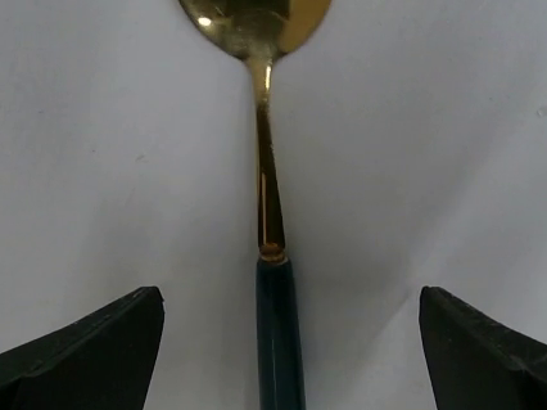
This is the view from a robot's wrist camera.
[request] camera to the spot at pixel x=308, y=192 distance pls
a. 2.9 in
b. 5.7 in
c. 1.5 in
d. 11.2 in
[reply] b
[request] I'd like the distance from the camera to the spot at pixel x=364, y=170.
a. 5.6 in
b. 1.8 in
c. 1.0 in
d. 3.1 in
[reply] a
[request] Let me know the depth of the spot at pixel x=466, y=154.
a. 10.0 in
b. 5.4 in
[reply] b
